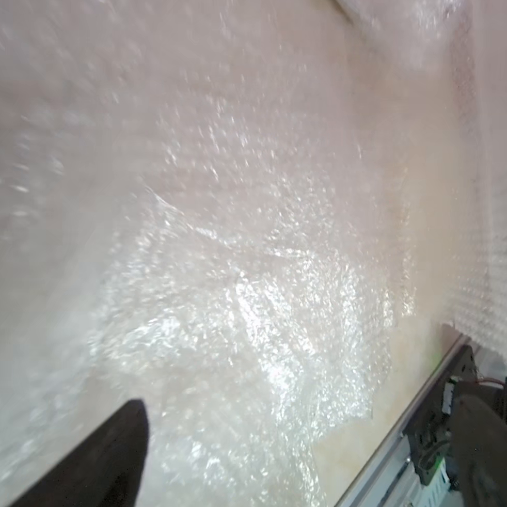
### Robot, is the flat wrap @ (226, 262) under 7 cm from your finger tips?
no

